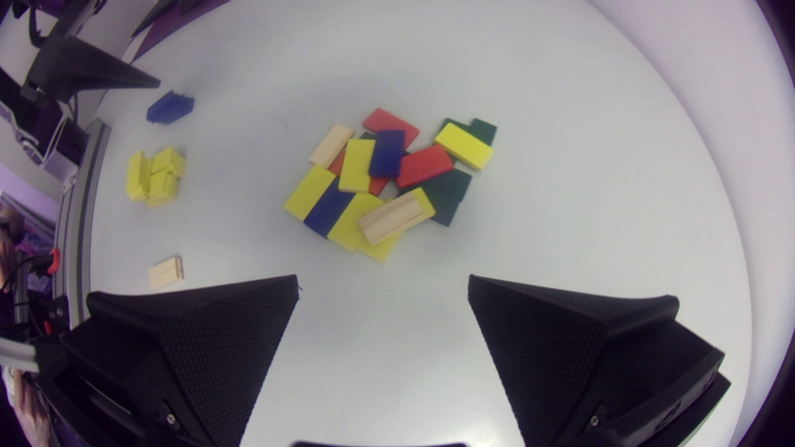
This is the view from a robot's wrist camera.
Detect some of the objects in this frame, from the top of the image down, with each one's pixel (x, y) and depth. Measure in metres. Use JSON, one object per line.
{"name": "blue block", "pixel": [172, 107], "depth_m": 0.239}
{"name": "red block", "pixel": [380, 120], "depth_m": 0.223}
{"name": "dark green block", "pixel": [484, 131], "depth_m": 0.213}
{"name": "natural wooden block", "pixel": [336, 139], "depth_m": 0.220}
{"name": "yellow block", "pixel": [474, 153], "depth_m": 0.200}
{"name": "blue block", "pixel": [387, 155], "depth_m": 0.199}
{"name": "yellow block", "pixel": [168, 159], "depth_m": 0.208}
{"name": "red block", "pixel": [417, 167], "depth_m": 0.199}
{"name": "yellow block", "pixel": [354, 177], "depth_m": 0.199}
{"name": "yellow block", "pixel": [163, 184], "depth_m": 0.200}
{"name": "red block", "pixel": [376, 186], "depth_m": 0.201}
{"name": "yellow block", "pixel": [304, 197], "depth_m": 0.203}
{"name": "blue block", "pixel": [330, 205], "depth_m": 0.199}
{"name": "dark green block", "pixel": [445, 205], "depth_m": 0.194}
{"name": "natural wooden block", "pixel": [407, 210], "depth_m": 0.184}
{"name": "yellow block", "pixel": [346, 232], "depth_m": 0.191}
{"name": "natural wooden block", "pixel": [168, 272], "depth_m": 0.185}

